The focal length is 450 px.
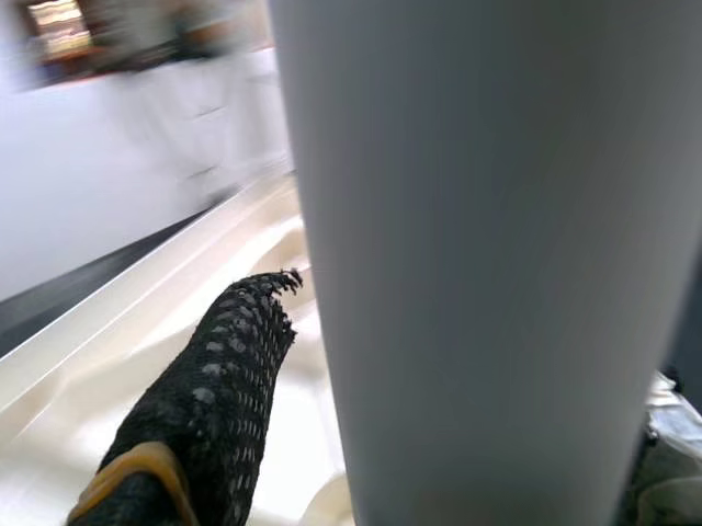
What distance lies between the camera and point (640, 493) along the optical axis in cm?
6.2

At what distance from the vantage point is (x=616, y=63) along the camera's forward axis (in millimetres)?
34

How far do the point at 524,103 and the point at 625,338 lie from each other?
31 mm

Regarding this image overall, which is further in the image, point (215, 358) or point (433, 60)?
point (215, 358)

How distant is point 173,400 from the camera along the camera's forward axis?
61 millimetres

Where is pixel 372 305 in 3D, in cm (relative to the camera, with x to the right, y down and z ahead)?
(0.3, 0.7, 6.3)

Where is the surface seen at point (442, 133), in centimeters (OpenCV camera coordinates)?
(0.8, -1.0, 3.8)

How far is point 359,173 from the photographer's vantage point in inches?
1.78

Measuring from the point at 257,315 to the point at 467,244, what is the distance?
49mm

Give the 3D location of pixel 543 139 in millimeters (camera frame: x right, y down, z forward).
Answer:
(15, -9, 35)

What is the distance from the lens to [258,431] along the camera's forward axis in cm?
6.3

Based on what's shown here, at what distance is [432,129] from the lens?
38 mm

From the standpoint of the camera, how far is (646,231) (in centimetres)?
4.2

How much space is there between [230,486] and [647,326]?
55mm

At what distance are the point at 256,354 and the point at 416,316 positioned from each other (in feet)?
0.090

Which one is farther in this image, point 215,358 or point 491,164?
point 215,358

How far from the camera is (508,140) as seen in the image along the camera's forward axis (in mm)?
36

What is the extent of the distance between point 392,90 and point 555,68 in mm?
13

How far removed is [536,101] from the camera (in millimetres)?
34
